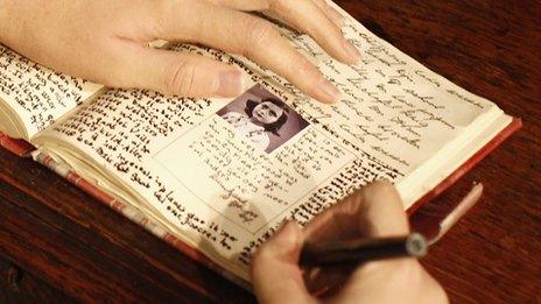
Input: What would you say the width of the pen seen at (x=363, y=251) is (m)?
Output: 0.009
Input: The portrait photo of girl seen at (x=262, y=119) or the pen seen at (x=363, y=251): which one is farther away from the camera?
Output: portrait photo of girl
